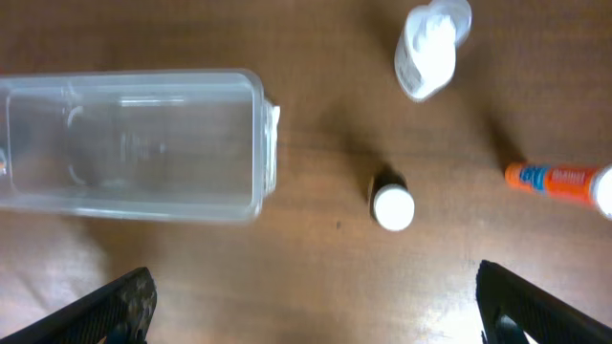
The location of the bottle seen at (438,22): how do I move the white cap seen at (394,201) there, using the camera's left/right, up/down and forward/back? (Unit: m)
right 0.024 meters, up 0.128 meters, back 0.025 meters
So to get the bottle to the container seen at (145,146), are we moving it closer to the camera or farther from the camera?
farther
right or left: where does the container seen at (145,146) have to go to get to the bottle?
right
